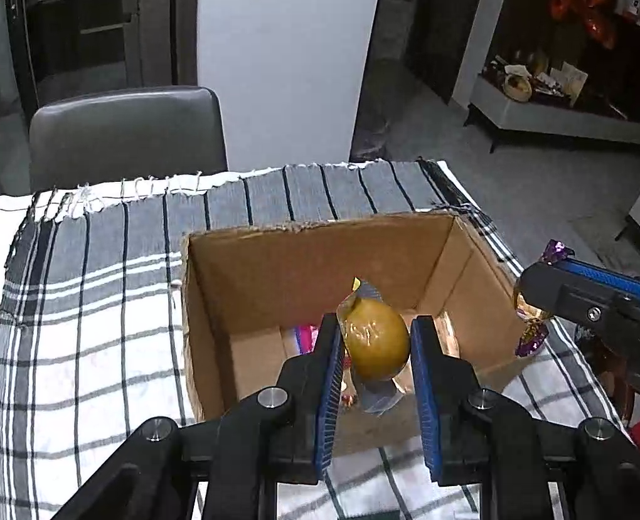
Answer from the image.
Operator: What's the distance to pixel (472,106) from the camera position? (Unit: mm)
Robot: 2310
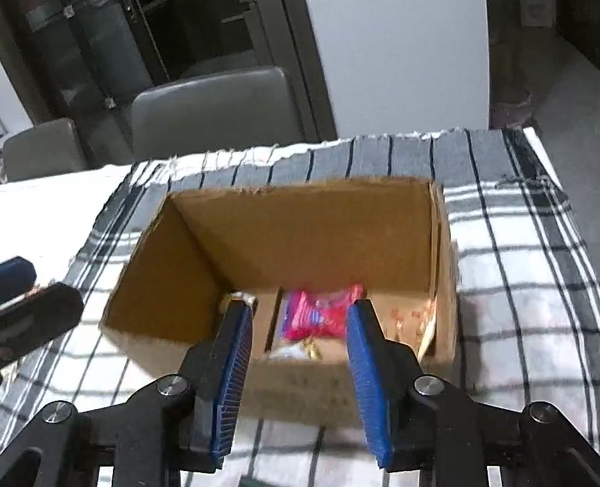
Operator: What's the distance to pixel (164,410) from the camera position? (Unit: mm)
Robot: 72
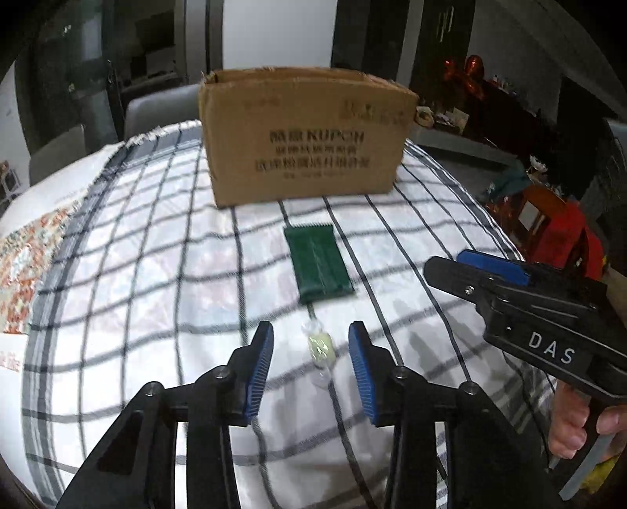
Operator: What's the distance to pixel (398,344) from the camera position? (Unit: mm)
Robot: 184
